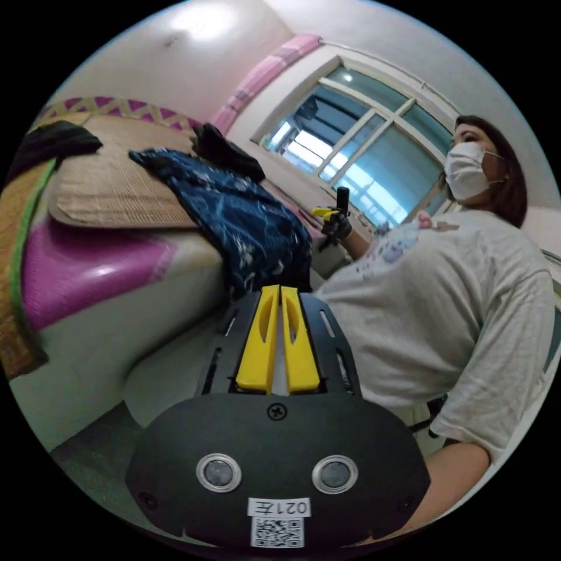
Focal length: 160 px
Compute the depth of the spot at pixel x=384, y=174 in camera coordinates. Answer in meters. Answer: Depth: 1.260 meters.
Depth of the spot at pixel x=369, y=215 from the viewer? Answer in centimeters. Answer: 147.6 centimeters or so.
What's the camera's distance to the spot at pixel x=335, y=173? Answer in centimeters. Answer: I'd say 141.6 centimeters.
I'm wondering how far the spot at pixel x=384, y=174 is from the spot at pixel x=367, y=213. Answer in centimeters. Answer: Roughly 46.9 centimeters in a straight line.
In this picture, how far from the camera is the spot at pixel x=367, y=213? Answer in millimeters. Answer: I'd say 1473 millimeters.
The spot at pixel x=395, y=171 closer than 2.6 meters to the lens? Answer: yep
